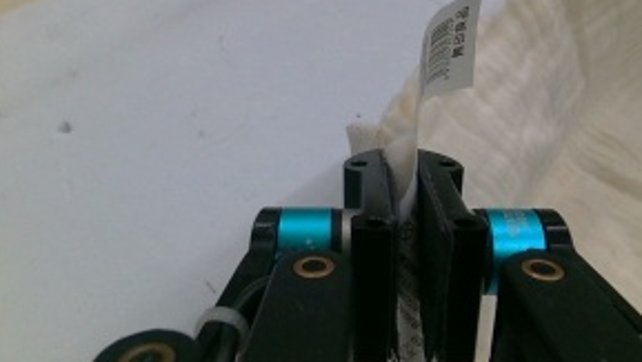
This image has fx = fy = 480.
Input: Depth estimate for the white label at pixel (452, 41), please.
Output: ~12.8 centimeters.
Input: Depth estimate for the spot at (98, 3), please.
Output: ~26.2 centimeters.
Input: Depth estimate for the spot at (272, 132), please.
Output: ~21.2 centimeters.
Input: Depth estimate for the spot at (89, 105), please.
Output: ~21.9 centimeters.
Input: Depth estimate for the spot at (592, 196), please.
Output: ~19.9 centimeters.
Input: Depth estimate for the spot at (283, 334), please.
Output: ~5.7 centimeters.
